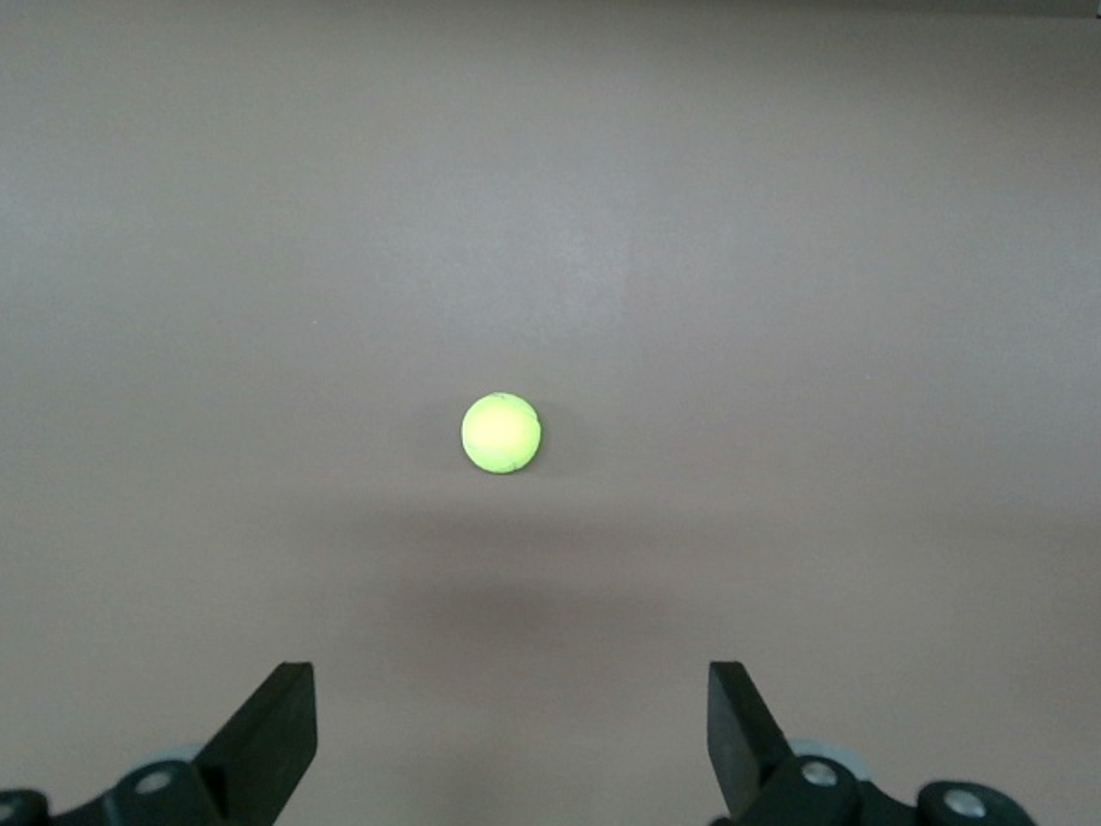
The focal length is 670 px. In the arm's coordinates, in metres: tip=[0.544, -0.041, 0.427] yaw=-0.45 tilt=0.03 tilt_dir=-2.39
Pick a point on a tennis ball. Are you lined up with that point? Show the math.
Tennis ball: at (503, 431)
Spot straight below the gripper: (549, 435)
Gap right in the image ≈ -0.037 m
Gap up in the image ≈ 0.011 m
Image right, in the arm's axes = (cos(yaw), sin(yaw)) = (cos(-0.45), sin(-0.45)) = (0.900, -0.435)
Image up, in the arm's axes = (-sin(yaw), cos(yaw)) = (0.435, 0.900)
Move = gap right · image right + gap up · image up = -0.037 · (0.900, -0.435) + 0.011 · (0.435, 0.900) = (-0.029, 0.026) m
Target = tip + move = (0.544, -0.041) + (-0.029, 0.026) = (0.515, -0.015) m
Length of the move = √((-0.029)² + 0.026²) = 0.039 m
Lined up (within 0.02 m)? 0.039 ≥ 0.02, so no
